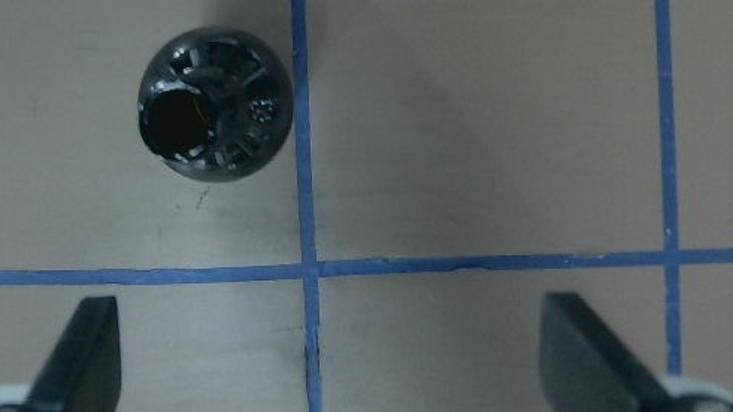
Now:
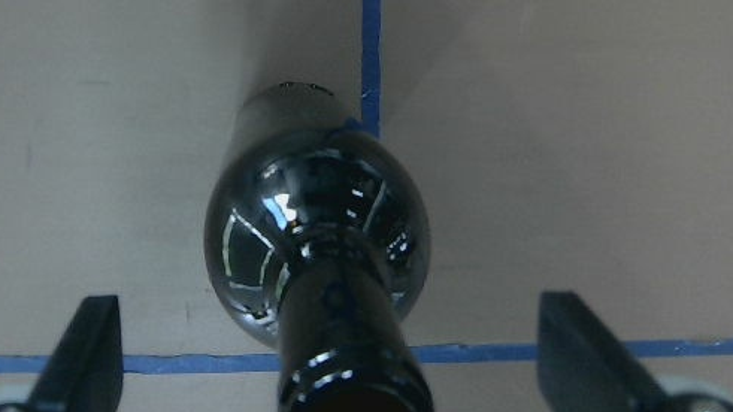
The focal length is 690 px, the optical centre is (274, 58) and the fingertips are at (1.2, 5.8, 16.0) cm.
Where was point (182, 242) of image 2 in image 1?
[154, 174]
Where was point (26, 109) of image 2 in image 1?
[32, 71]
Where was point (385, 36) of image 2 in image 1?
[309, 6]
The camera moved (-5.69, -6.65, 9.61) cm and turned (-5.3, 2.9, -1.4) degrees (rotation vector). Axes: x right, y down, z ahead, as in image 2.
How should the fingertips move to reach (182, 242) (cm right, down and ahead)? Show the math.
Same point in image 1: (154, 174)
Lens distortion: small
Corrected for the turn = (154, 174) rotated by (5.3, -2.9, 1.4) degrees = (117, 107)
Shift in y = 107 - 242 = -135 px
Pixels from centre = 107 - 58 = 49 px
Depth = (focal length × move down - pixels from centre × move ahead) / shift = (690 × (-6.65) - 49 × 9.61) / (-135) = (-4588.5 - 470.89) / (-135) = -5059.39 / (-135) = 37.5 cm
Right of the camera = (x - centre x) × depth / focal length = (182 - 274) × 37.5 / 690 = -5.0 cm
Down from the camera = (y - centre y) × depth / focal length = (242 - 58) × 37.5 / 690 = 10.0 cm
From the fingertips = (right, down, depth) - fingertips = (-5.0, 10.0, 37.5) - (1.2, 5.8, 16.0) = (-6.2, 4.2, 21.5) cm
Is that point where the fingertips would close? no
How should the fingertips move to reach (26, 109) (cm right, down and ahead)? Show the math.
Same point in image 1: (32, 71)
Lens distortion: small
Corrected for the turn = (32, 71) rotated by (5.3, -2.9, 1.4) degrees = (-8, 0)
Shift in y = 0 - 109 = -109 px
Pixels from centre = 0 - 58 = -58 px
Depth = (focal length × move down - pixels from centre × move ahead) / shift = (690 × (-6.65) - (-58) × 9.61) / (-109) = (-4588.5 - (-557.38)) / (-109) = -4031.12 / (-109) = 37.0 cm
Right of the camera = (x - centre x) × depth / focal length = (26 - 274) × 37.0 / 690 = -13.3 cm
Down from the camera = (y - centre y) × depth / focal length = (109 - 58) × 37.0 / 690 = 2.7 cm
From the fingertips = (right, down, depth) - fingertips = (-13.3, 2.7, 37.0) - (1.2, 5.8, 16.0) = (-14.5, -3.1, 21.0) cm
Is that point where the fingertips would close? no
